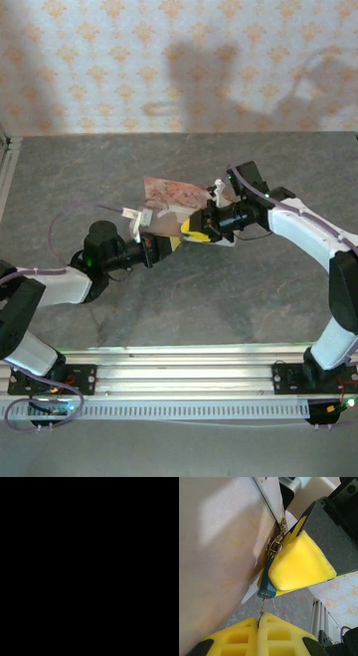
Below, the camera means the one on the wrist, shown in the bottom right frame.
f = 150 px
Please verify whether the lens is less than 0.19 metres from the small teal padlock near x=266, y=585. yes
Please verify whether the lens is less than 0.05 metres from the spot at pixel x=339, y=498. no
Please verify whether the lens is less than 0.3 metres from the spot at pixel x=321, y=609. no
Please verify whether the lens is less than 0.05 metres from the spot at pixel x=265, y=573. no
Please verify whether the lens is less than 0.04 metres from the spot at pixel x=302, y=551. no
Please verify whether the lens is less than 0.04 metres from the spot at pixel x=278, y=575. no
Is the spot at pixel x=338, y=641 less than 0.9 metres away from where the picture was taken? yes
